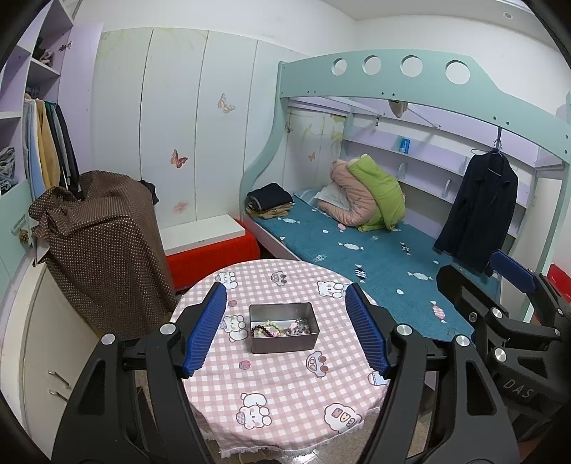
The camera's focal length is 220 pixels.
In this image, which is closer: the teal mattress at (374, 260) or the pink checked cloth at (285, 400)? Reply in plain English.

In this photo, of the teal mattress at (374, 260) and the pink checked cloth at (285, 400), the one closer to the camera is the pink checked cloth.

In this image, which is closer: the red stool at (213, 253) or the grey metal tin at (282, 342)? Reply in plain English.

In this photo, of the red stool at (213, 253) and the grey metal tin at (282, 342), the one closer to the camera is the grey metal tin.

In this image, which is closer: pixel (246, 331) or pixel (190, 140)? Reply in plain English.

In this photo, of pixel (246, 331) and pixel (190, 140), the one closer to the camera is pixel (246, 331).

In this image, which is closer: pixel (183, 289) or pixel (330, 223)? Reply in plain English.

In this photo, of pixel (183, 289) and pixel (330, 223), the one closer to the camera is pixel (183, 289).

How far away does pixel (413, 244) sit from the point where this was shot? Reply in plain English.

The scene depth at pixel (413, 244) is 1.5 meters.

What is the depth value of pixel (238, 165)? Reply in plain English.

The depth of pixel (238, 165) is 1.6 meters.

